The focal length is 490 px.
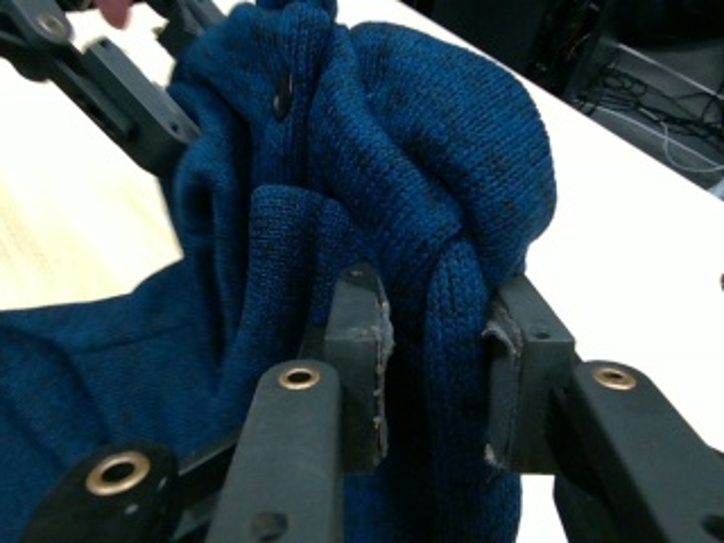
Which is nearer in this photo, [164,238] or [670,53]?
[164,238]

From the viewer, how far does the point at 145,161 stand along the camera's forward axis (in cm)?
13.9

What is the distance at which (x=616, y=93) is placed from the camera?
1.931 metres

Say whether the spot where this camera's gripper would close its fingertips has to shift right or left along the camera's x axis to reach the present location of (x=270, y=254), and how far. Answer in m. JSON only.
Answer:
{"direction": "left", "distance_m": 0.035}

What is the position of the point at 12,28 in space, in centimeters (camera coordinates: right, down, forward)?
(-9.0, -6.3, 13.0)

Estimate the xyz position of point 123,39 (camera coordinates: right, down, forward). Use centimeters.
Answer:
(-20.7, -20.2, 43.4)

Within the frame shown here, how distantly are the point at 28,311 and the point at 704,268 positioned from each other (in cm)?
40.8

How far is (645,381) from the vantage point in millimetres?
68

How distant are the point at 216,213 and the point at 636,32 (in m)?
2.182

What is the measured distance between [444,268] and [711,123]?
224.0cm

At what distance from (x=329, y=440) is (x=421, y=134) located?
0.058 m

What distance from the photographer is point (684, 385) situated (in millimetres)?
263

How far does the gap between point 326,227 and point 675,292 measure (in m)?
0.293

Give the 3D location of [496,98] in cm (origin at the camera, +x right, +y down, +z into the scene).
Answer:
(2.5, -3.3, 9.1)

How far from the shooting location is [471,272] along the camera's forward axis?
8.7cm

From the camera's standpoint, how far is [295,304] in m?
0.120

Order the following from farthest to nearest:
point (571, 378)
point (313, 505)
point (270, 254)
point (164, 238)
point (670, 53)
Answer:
point (670, 53) → point (164, 238) → point (270, 254) → point (571, 378) → point (313, 505)

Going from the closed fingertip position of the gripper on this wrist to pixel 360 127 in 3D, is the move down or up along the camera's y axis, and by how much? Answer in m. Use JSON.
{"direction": "up", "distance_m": 0.034}

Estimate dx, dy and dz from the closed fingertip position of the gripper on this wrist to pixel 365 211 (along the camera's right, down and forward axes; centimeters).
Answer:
(-1.3, -1.8, -1.6)

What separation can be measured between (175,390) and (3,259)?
0.440 feet

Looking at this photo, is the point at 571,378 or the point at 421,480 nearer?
the point at 571,378

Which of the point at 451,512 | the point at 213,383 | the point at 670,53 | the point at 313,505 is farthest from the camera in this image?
the point at 670,53

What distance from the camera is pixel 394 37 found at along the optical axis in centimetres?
10.6

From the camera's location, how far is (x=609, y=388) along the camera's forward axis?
66 millimetres

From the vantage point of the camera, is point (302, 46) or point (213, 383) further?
point (213, 383)

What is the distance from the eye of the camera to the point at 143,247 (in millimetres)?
285

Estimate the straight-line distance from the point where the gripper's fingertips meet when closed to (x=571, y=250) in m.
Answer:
0.249
